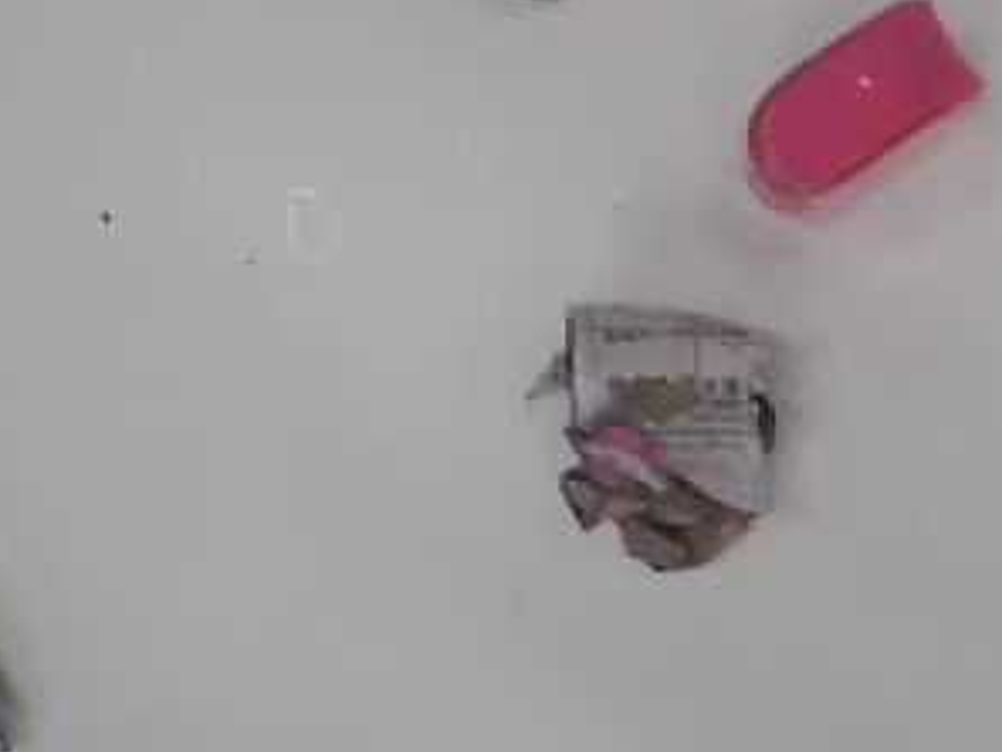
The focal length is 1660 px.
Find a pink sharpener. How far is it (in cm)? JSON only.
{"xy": [858, 103], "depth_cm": 25.6}
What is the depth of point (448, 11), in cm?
29.8
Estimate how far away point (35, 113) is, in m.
0.31
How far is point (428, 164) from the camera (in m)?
0.30
